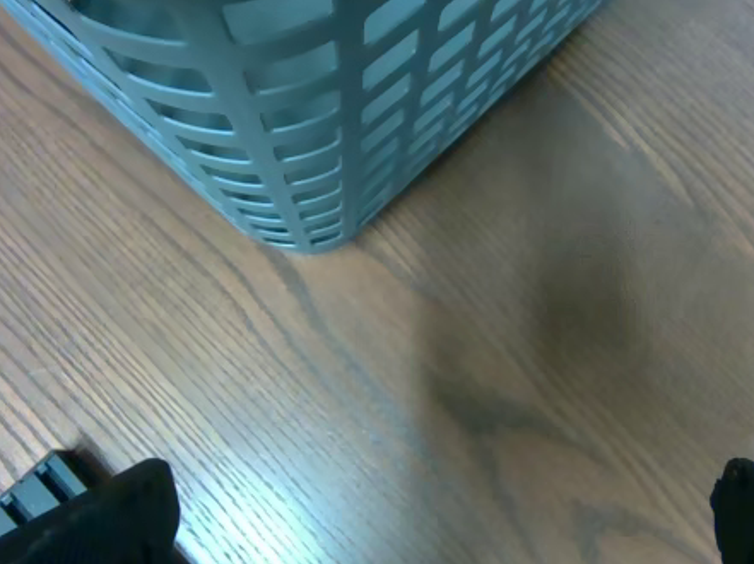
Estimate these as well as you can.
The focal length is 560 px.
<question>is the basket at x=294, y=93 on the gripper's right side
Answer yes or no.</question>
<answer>no</answer>
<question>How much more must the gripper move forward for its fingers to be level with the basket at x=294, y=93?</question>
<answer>Estimated 108mm.</answer>
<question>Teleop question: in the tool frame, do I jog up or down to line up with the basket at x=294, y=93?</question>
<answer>The gripper should go up.</answer>
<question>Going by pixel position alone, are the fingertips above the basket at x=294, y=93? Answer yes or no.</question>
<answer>No.</answer>
